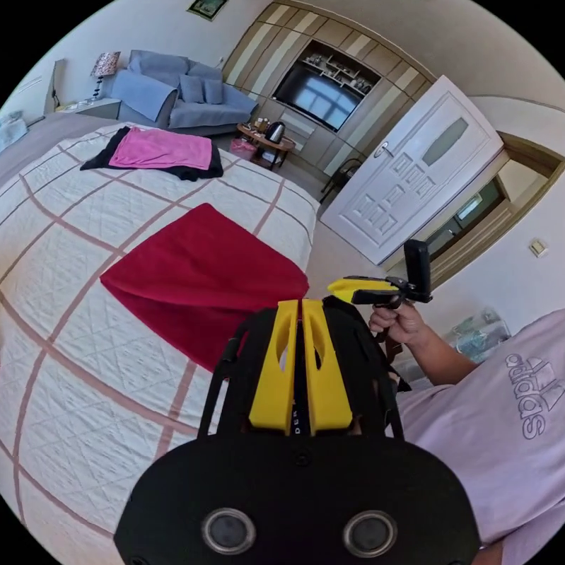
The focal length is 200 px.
In camera coordinates, the spot at pixel (x=259, y=363) has a depth of 8 cm.
Relative to the camera, the spot at pixel (x=319, y=397) sits at a depth of 6 cm.
From the look of it, the spot at pixel (x=406, y=175) is 159 cm from the camera.
The z-distance from the camera to the spot at pixel (x=328, y=152) is 301 cm.
The distance between the camera and the spot at pixel (x=394, y=167) comes out to 158 cm.
The distance between the camera and the spot at pixel (x=121, y=349) comes out to 19 cm.
As the crow flies, the spot at pixel (x=121, y=349) to the spot at pixel (x=394, y=167) is 225 cm.
